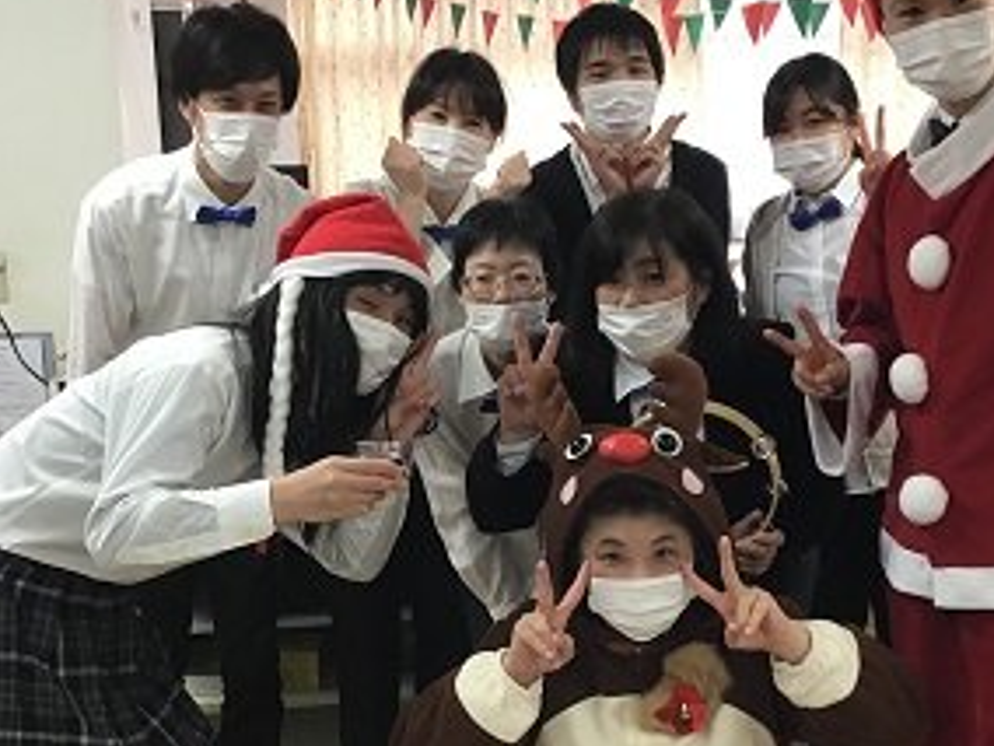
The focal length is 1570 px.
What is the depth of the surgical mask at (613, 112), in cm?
297.0
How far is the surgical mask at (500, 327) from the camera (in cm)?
255.2
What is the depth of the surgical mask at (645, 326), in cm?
245.0
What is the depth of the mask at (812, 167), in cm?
282.4
